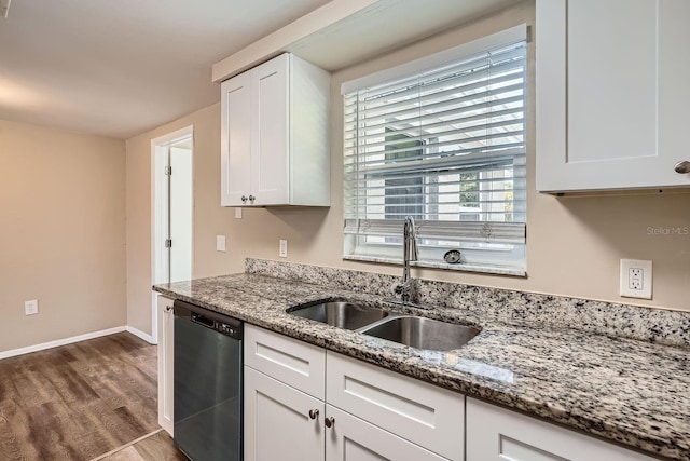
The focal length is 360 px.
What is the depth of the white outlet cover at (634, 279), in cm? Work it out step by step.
Edge pixels: (636, 259), (636, 298)
Physical size: about 12.6 cm
Apparent size = 298 - 259 = 39 px
Distance = focal length * physical size / apparent size = 360 * 12.6 / 39 = 116.3 cm
